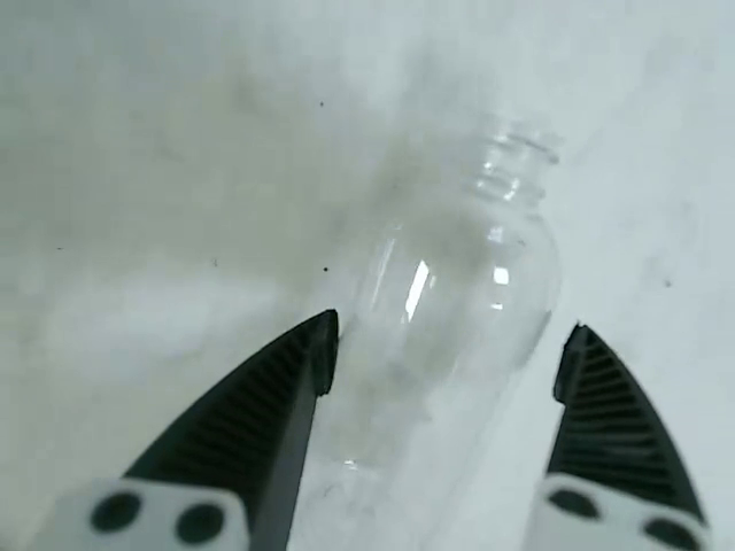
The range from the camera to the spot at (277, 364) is 0.11 meters.
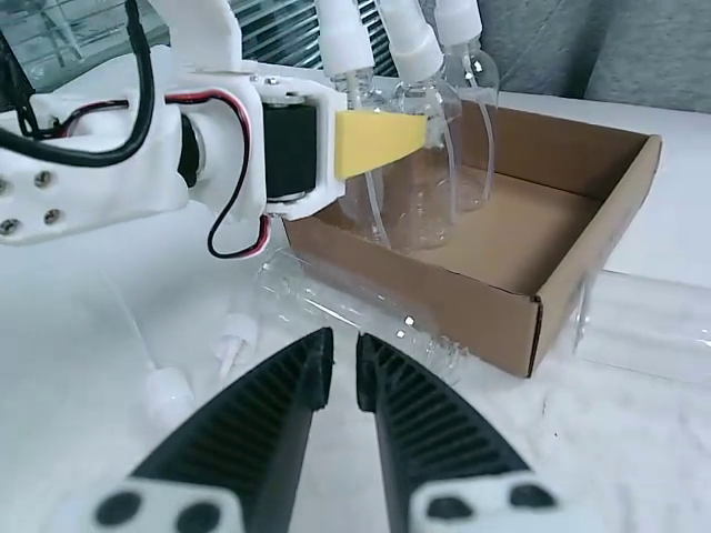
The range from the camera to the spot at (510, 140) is 0.34 meters.
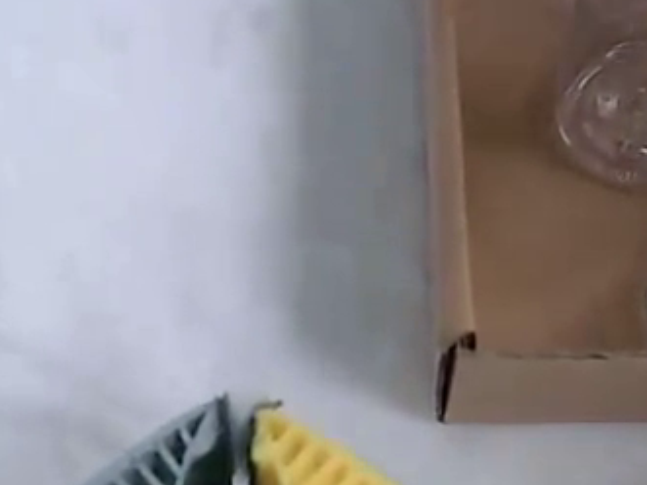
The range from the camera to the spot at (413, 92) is 0.22 meters.
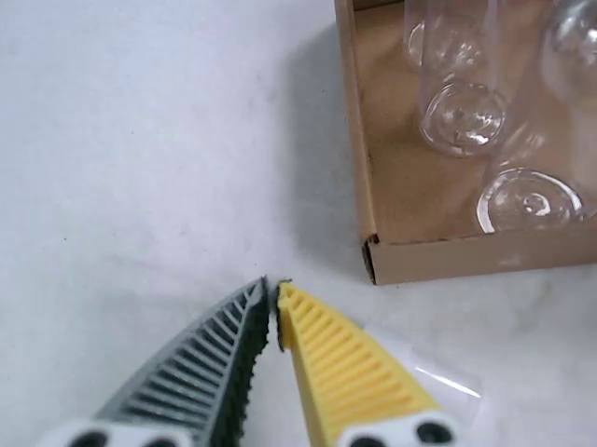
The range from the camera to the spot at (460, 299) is 0.16 meters.
